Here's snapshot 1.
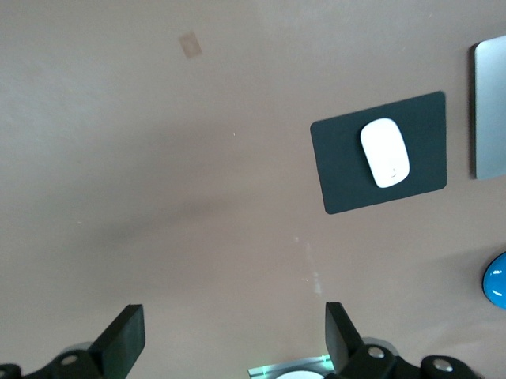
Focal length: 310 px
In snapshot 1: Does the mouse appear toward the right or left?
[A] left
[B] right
[B] right
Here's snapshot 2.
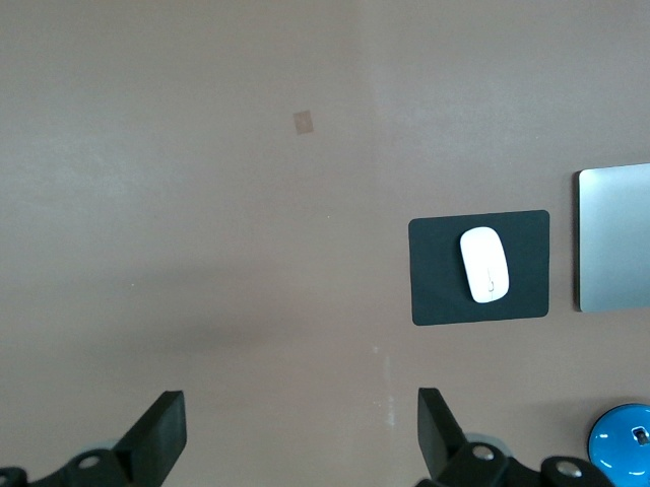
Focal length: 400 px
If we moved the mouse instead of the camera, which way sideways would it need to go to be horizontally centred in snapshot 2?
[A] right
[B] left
[B] left
